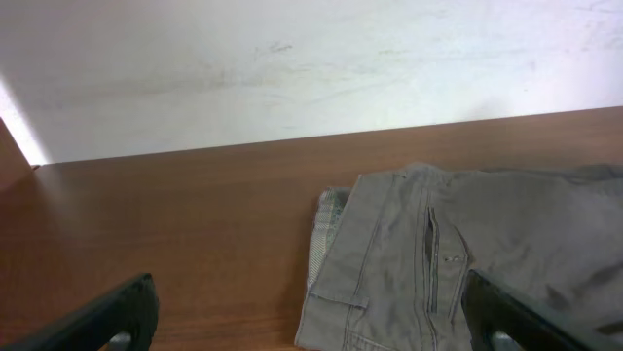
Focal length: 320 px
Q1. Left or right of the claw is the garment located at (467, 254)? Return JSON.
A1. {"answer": "right"}

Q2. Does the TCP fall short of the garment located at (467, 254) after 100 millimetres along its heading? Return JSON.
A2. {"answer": true}

